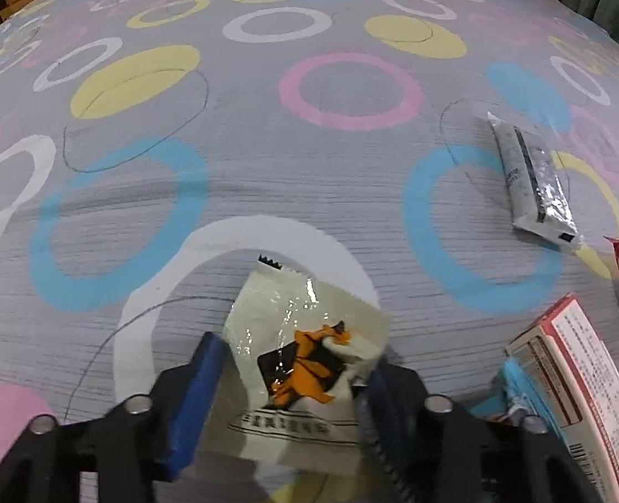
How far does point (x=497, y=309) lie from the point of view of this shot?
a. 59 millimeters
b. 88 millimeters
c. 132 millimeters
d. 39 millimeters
c
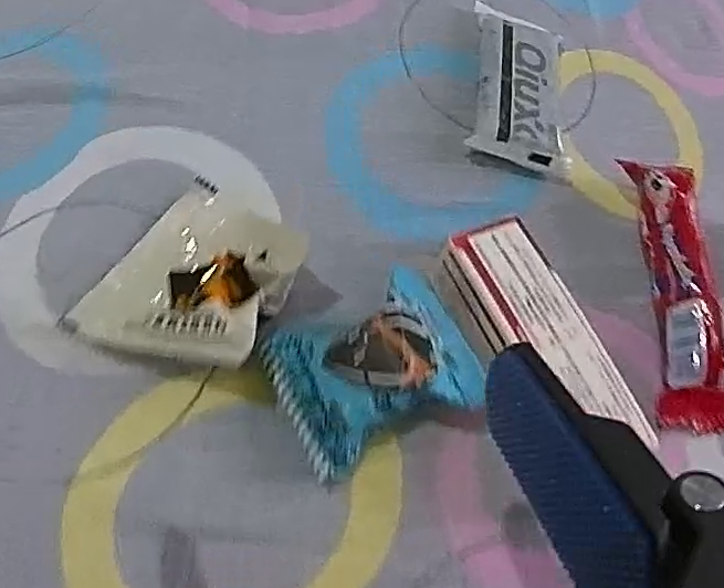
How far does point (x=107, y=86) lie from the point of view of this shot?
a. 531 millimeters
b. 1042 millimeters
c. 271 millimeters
c
